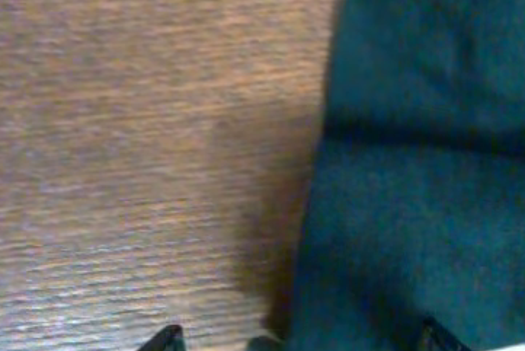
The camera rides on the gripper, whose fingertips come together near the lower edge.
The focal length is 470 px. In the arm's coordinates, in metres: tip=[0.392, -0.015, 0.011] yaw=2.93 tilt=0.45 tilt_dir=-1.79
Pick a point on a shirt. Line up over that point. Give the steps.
Shirt: at (524, 137)
Where the gripper would land: (303, 331)
Gap right in the image ≈ 0.050 m
Gap up in the image ≈ 0.044 m
Image right, in the arm's axes = (cos(yaw), sin(yaw)) = (cos(2.93), sin(2.93)) = (-0.978, 0.210)
Image up, in the arm's axes = (-sin(yaw), cos(yaw)) = (-0.210, -0.978)
Move = gap right · image right + gap up · image up = 0.050 · (-0.978, 0.210) + 0.044 · (-0.210, -0.978) = (-0.058, -0.033) m
New position = tip + move = (0.392, -0.015) + (-0.058, -0.033) = (0.334, -0.048) m
Distance to move = √((-0.058)² + (-0.033)²) = 0.067 m
Lined up already (within 0.02 m)? 0.067 ≥ 0.02, so no
